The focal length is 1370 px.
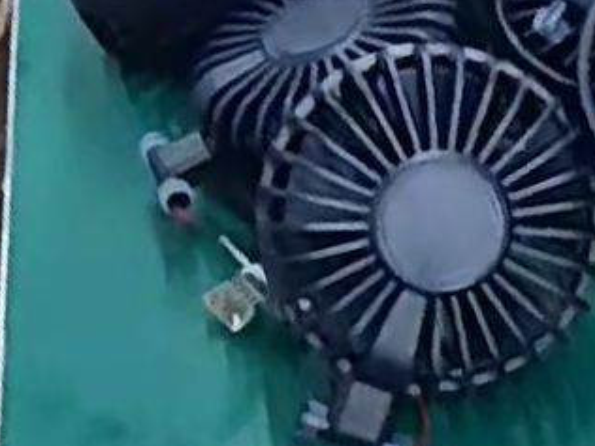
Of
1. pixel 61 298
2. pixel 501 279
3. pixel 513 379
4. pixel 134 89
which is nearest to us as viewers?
pixel 501 279

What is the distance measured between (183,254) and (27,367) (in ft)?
0.179

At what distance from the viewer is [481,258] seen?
31.8 centimetres

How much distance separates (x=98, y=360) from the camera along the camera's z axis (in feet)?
1.268

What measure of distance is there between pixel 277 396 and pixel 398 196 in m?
0.079

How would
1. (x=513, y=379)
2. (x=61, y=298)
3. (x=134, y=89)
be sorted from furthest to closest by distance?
(x=134, y=89), (x=61, y=298), (x=513, y=379)

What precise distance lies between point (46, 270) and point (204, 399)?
0.073 meters

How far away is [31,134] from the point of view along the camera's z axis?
17.98 inches

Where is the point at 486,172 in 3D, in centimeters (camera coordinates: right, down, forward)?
(4.5, -1.2, 32.1)

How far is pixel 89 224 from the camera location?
422 millimetres

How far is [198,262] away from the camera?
40.3cm

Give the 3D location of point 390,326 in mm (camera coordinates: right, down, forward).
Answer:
(22, 25, 323)

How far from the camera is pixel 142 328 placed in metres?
0.392

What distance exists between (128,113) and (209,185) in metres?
0.062

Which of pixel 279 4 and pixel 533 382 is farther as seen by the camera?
pixel 279 4

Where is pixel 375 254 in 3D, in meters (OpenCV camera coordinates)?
(0.018, 0.008, 0.322)

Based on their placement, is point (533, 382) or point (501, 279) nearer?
point (501, 279)

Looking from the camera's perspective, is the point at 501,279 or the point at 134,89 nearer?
the point at 501,279

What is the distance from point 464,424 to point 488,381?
0.042 ft

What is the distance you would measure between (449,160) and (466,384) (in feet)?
0.204

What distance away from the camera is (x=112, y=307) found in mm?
399

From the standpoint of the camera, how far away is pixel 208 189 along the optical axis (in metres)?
0.404

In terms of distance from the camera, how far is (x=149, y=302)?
0.397 m
